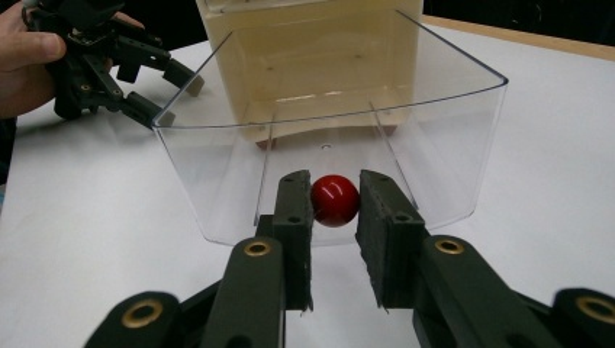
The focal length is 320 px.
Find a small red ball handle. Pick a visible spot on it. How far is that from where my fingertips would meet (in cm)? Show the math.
Where the fingertips would meet: at (331, 192), depth ≈ 11.2 cm
Small red ball handle: at (334, 199), depth ≈ 9.8 cm
Forward = object depth − fingertip depth = 9.8 − 11.2 = -1.4 cm
Right of the fingertips ≈ 0.0 cm
Down from the fingertips ≈ 0.1 cm
Straight-line distance = √(forward² + right² + down²) = √((-1.4)² + 0.0² + 0.1²) = 1.4 cm
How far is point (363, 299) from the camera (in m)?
0.15
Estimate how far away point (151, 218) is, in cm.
20.7
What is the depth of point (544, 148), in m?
0.21
